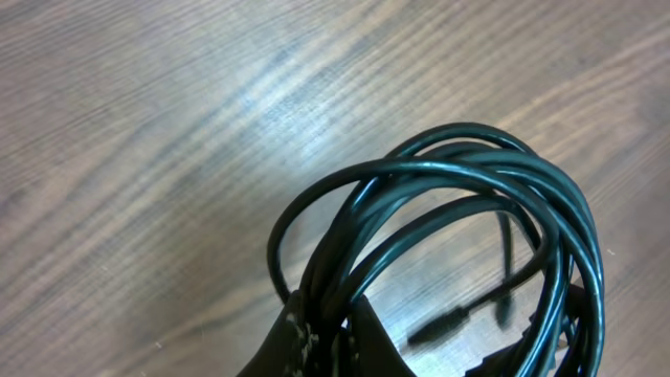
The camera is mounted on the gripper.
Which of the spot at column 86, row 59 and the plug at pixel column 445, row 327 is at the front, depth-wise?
the spot at column 86, row 59

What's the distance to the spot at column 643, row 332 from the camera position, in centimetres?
28.2 cm

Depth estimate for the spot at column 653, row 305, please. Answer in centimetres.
28.3 cm

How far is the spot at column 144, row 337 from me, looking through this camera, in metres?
0.210 m

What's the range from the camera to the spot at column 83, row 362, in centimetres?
20.4 cm

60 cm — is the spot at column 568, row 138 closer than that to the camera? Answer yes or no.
yes

